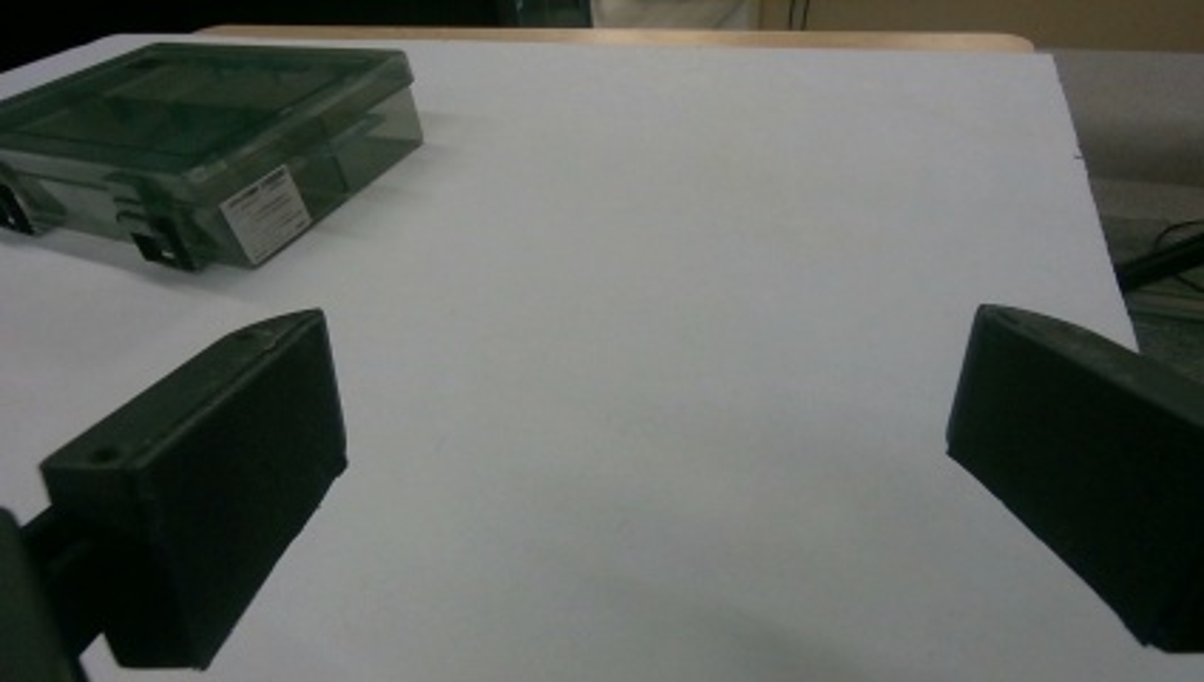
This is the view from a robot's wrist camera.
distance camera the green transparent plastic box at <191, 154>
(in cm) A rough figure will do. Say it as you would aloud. Twenty-four centimetres.
